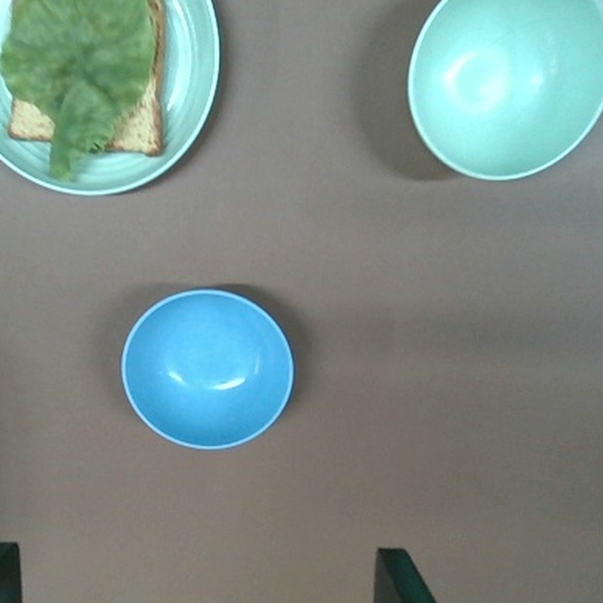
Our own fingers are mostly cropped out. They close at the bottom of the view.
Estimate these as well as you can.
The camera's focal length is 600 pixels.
> Give the horizontal offset in the image from the fingertips to the green bowl at (516,50). Measure in centimeters.
right 21.2 centimeters
> Is the lettuce leaf within a radius of 20 centimeters around the gripper fingertips? (Y/N)
N
> In gripper-forward terms, how far away is the blue bowl at (205,361) from the tips, in centimeters?
36.0 centimeters
> Is the green bowl at (516,50) still farther away than 20 centimeters along the line the tool tip is pointing? (Y/N)
Y
